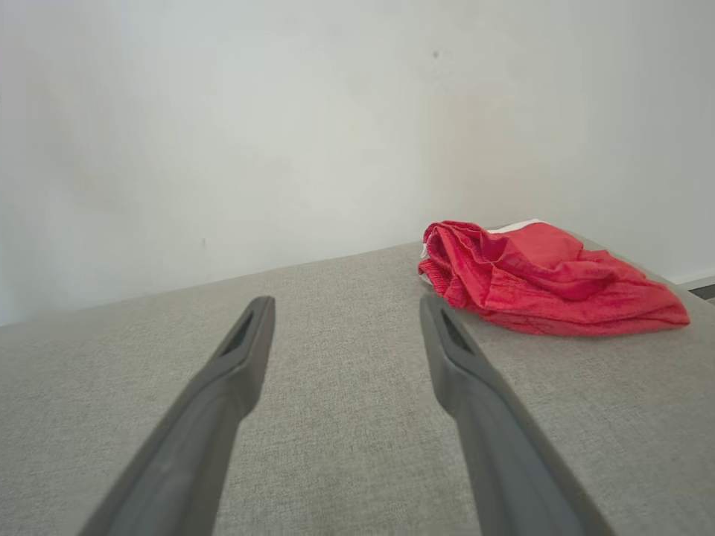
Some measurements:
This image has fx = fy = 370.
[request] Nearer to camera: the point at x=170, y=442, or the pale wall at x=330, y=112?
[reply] the point at x=170, y=442
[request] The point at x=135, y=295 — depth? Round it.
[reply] 57 cm
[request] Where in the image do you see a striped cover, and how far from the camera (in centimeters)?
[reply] not visible
